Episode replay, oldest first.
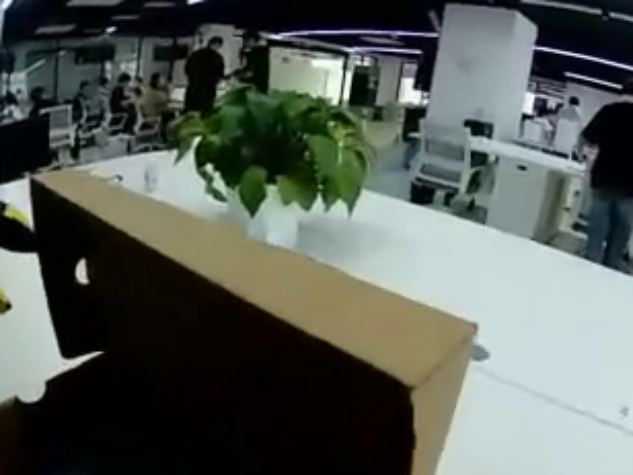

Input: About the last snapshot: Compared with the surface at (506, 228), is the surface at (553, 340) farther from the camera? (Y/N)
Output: N
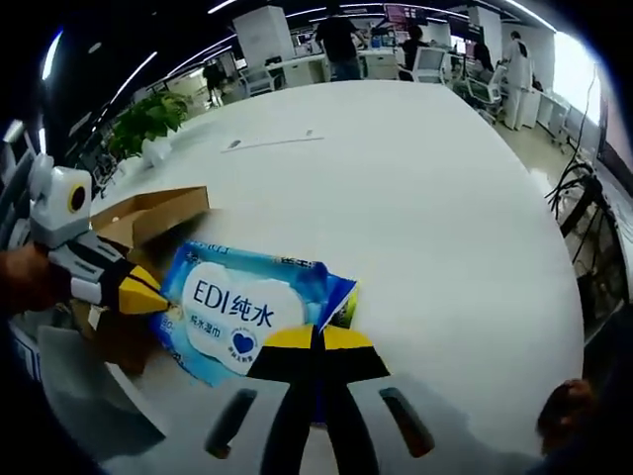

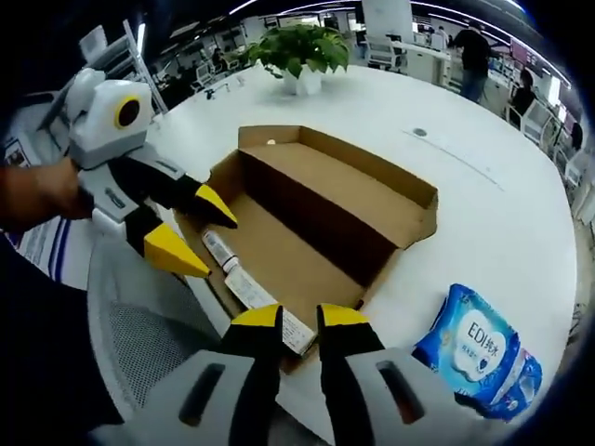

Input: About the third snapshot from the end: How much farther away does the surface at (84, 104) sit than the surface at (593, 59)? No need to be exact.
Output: ~3 ft
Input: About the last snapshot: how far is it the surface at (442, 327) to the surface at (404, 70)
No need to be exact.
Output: ~11 ft
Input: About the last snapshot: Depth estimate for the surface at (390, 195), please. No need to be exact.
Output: ~1 ft
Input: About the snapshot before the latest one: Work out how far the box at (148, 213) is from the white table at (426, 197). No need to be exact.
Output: ~1 ft
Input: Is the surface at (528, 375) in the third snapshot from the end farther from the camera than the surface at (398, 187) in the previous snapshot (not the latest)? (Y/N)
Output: Y
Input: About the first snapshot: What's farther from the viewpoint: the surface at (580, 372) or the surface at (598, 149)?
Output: the surface at (598, 149)
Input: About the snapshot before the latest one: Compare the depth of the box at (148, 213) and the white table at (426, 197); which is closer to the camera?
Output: the box
